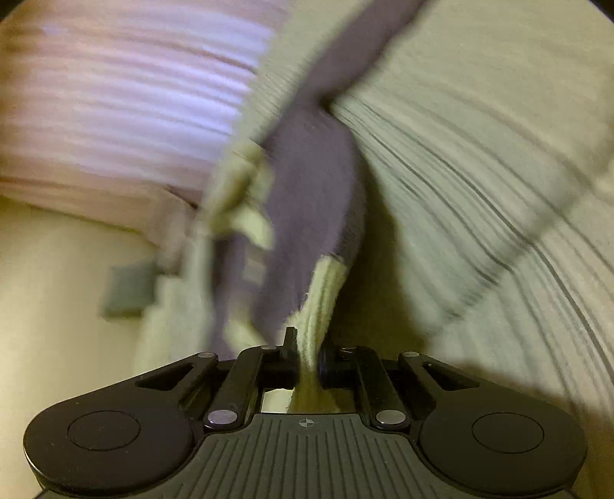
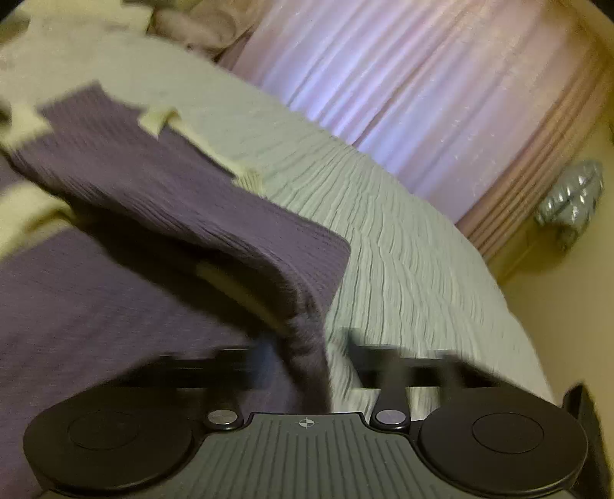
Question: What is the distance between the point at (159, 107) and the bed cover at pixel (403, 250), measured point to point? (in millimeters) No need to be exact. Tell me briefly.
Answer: roughly 464 mm

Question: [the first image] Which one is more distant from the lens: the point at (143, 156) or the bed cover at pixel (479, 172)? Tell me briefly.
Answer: The point at (143, 156) lies farther out.

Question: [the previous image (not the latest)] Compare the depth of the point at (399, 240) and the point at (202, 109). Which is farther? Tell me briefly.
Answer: The point at (202, 109) is more distant.

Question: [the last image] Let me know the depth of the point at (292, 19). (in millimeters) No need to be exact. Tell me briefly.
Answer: Roughly 1192 mm from the viewpoint.

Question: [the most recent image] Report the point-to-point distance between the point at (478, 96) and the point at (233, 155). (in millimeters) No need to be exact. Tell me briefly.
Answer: Just about 1598 mm.

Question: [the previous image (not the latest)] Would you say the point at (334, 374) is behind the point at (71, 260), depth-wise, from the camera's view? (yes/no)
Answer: No.

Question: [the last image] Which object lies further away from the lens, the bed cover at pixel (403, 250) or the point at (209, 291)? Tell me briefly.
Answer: The bed cover at pixel (403, 250) is deeper.

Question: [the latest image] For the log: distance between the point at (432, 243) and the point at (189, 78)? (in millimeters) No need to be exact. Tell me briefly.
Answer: That's roughly 726 mm.

